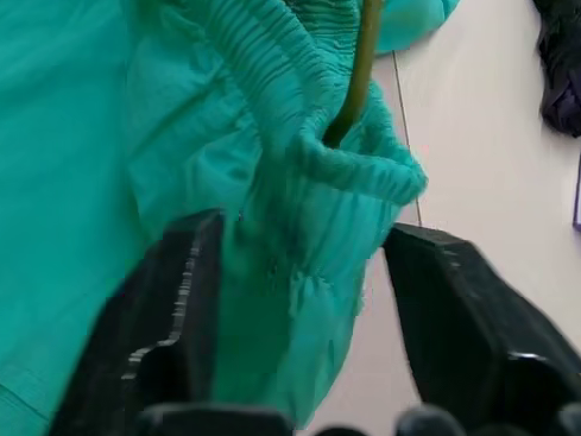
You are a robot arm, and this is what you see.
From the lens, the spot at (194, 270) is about 0.075 metres away.
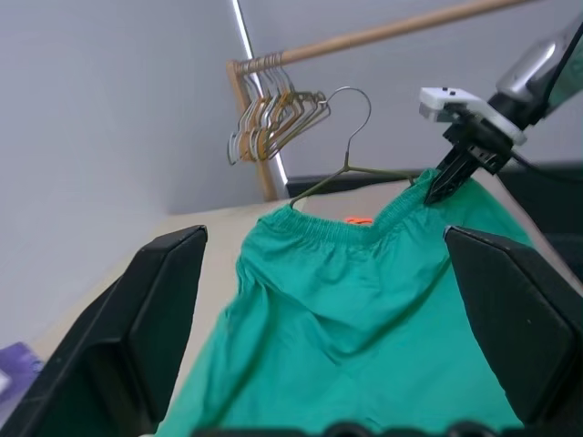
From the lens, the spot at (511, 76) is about 0.369 metres away.
